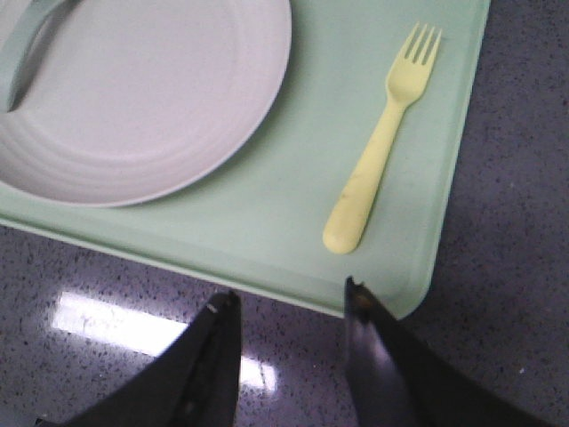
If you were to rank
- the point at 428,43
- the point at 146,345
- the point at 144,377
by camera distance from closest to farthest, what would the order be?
the point at 144,377, the point at 146,345, the point at 428,43

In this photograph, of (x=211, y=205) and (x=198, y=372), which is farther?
(x=211, y=205)

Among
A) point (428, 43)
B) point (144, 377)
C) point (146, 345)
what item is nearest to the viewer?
point (144, 377)

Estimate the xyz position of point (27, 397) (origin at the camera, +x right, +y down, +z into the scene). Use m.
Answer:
(-0.150, 0.114, 0.260)

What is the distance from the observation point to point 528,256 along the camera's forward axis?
10.56 inches

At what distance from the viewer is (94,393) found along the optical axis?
0.851 feet

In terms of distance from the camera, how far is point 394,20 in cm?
30.1

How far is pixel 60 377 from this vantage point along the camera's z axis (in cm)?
26.2

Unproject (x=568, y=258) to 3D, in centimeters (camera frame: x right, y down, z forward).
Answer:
(17.4, 3.3, 26.7)

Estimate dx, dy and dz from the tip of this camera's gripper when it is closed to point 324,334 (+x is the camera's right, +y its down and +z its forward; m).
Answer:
(0.022, 0.046, 0.146)

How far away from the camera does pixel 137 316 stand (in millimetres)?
268

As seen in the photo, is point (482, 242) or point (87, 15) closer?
point (482, 242)

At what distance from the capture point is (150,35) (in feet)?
0.985

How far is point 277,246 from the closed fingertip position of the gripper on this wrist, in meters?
0.157

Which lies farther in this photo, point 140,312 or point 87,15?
point 87,15

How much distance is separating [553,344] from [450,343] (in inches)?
2.34

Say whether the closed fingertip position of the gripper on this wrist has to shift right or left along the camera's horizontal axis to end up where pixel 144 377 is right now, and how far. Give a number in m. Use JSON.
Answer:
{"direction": "left", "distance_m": 0.026}

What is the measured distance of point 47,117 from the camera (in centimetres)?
28.9

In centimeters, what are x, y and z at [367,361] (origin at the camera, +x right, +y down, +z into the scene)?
(1.7, 3.2, 9.0)

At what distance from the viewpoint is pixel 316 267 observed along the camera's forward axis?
0.885 feet

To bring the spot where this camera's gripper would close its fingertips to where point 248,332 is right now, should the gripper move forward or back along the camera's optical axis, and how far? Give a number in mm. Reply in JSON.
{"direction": "forward", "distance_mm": 147}

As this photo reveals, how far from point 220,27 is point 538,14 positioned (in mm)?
217

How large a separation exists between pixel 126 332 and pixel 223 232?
0.083 metres

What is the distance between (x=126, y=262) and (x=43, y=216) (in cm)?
6.0

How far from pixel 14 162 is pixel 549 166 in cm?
33.2

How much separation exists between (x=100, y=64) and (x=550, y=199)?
0.304 metres

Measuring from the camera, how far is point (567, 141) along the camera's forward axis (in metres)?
0.282
